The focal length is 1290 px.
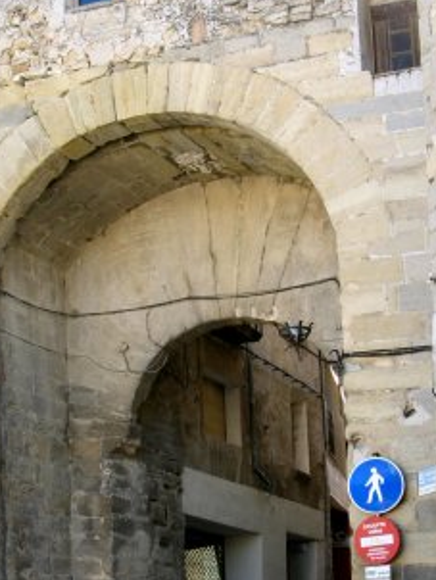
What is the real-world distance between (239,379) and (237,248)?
528 centimetres

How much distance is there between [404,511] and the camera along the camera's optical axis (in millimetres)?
10693

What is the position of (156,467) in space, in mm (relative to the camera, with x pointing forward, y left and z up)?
(15160, 726, -2098)

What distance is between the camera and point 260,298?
537 inches

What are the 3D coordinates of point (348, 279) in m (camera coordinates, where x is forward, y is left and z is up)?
(11.38, -1.15, 0.09)

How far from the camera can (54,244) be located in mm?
14018

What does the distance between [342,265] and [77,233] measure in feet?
12.5

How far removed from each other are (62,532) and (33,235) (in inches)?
126

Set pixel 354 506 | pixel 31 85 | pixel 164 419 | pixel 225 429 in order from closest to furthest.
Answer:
pixel 354 506 < pixel 31 85 < pixel 164 419 < pixel 225 429

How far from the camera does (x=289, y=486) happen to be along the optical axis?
841 inches

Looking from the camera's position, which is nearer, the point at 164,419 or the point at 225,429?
the point at 164,419

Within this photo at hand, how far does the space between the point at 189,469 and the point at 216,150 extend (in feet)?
16.3

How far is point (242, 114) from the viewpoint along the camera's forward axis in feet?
40.0

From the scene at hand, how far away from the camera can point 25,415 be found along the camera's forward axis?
1330 centimetres

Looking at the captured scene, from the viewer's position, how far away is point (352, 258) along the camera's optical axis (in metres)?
11.4

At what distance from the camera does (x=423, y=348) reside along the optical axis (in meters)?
10.9

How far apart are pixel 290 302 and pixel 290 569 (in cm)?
974

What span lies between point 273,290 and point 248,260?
45cm

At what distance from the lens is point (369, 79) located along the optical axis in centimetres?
1188

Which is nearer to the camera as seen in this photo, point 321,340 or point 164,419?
point 321,340

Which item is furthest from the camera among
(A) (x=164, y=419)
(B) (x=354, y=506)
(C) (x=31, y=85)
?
(A) (x=164, y=419)

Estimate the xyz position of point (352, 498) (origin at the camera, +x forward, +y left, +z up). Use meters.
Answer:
(10.63, -1.11, -1.72)
